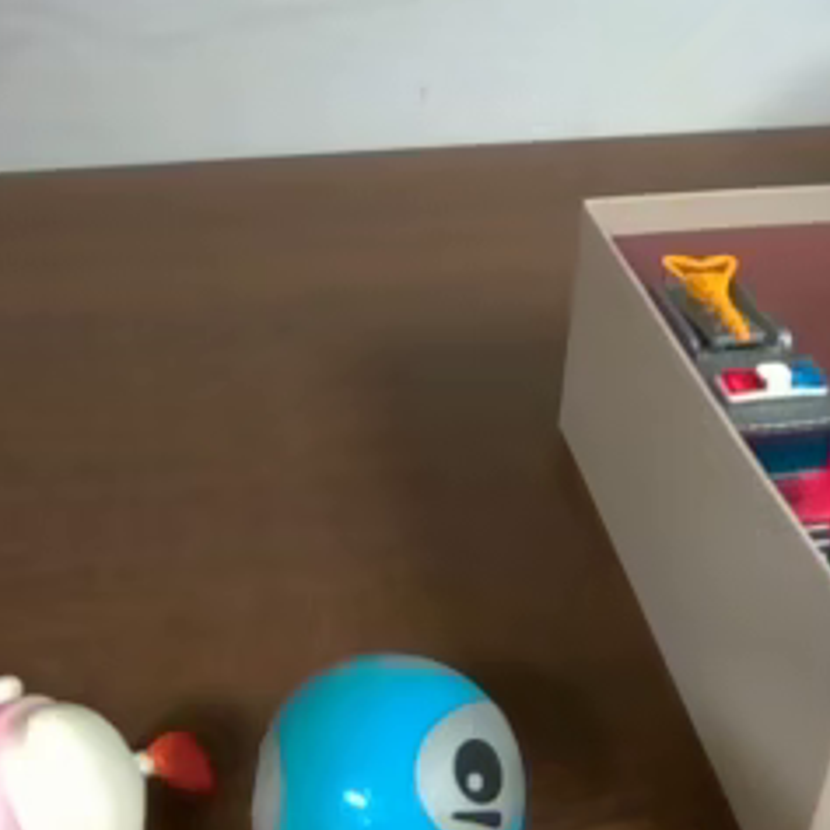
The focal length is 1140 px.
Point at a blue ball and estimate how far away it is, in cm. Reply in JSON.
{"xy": [393, 789], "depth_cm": 22.4}
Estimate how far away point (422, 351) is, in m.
0.46
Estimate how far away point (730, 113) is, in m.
0.68
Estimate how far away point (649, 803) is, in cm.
28.3
